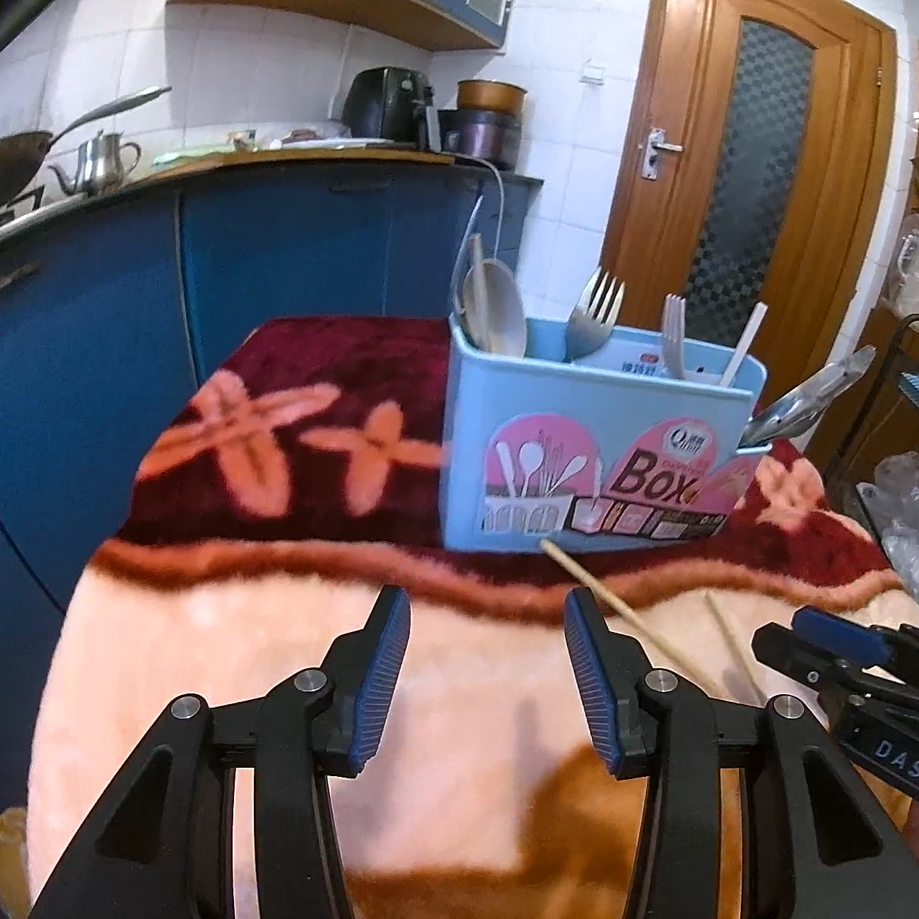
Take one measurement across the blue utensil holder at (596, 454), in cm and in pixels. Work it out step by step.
True size ≈ 11.4 cm
Edge pixels: (601, 550), (607, 342)
Size in pixels = √((607 - 601)² + (550 - 342)²) = 208 px
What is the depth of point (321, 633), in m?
0.171
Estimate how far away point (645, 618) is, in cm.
20.1
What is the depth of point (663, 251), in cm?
115.1
